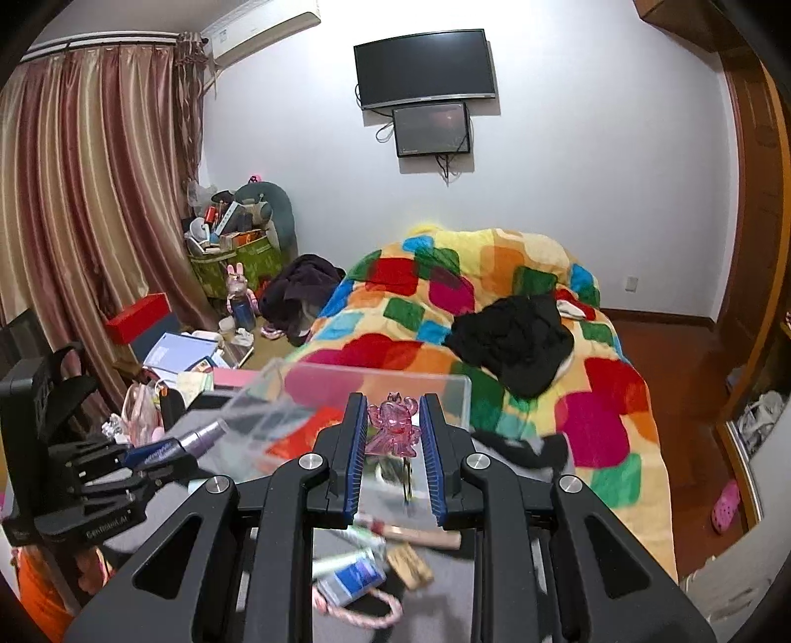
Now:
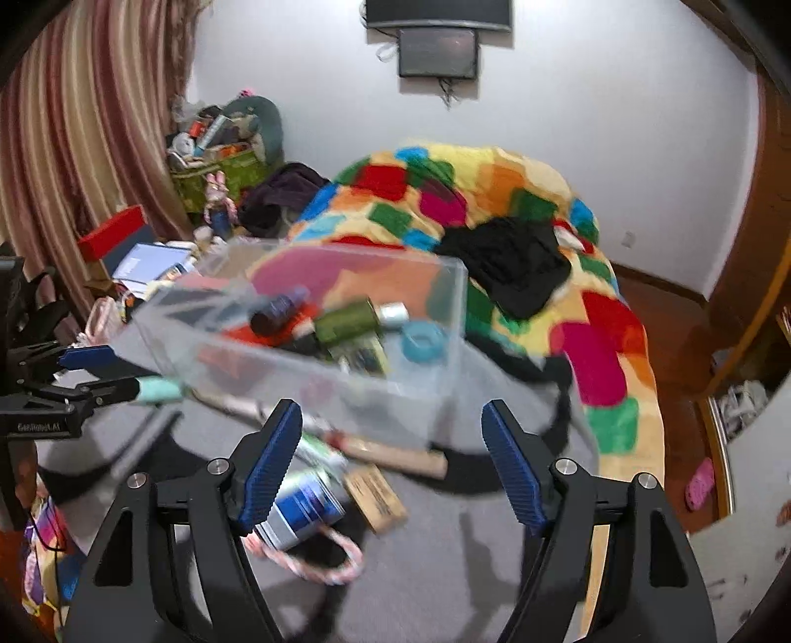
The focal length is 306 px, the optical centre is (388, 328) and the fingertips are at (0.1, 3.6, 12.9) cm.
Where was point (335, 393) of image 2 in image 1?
[372, 491]
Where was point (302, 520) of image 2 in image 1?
[356, 585]
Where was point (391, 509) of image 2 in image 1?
[421, 573]
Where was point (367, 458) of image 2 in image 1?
[401, 538]
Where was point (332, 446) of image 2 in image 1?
[374, 532]
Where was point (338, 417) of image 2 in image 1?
[377, 510]
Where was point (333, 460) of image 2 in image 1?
[376, 542]
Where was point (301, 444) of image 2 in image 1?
[351, 532]
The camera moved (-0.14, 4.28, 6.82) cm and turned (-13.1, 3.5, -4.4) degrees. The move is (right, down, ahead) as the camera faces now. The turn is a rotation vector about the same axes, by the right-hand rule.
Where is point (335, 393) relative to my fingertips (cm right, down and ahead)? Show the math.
Match in image 1: (372, 491)
Lens distortion: too large to triangulate
Depth ≈ 17.3 cm
Right of the camera ≈ -3.1 cm
Down from the camera ≈ 3.8 cm
From the fingertips = (right, down, depth) - fingertips = (-3.1, 3.8, 17.3) - (0.1, 3.6, 12.9) = (-3.2, 0.2, 4.4) cm
Between the fingers? no
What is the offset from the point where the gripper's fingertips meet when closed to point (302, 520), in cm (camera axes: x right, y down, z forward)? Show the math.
Match in image 1: (356, 585)
Lens distortion: too large to triangulate
Depth ≈ 14.4 cm
Right of the camera ≈ -4.9 cm
Down from the camera ≈ 10.9 cm
From the fingertips = (right, down, depth) - fingertips = (-4.9, 10.9, 14.4) - (0.1, 3.6, 12.9) = (-5.0, 7.3, 1.5) cm
Between the fingers? no
